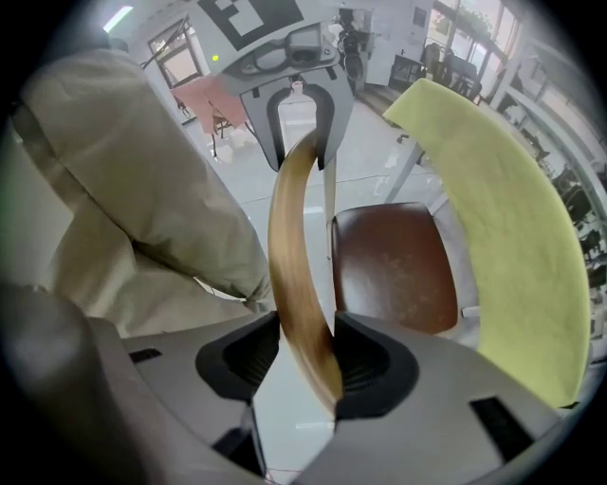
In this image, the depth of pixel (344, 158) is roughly 1.222 metres.
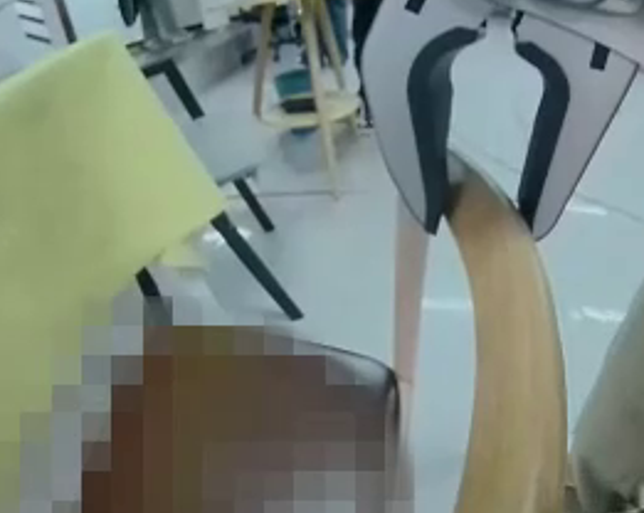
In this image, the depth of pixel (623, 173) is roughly 1.505 metres.
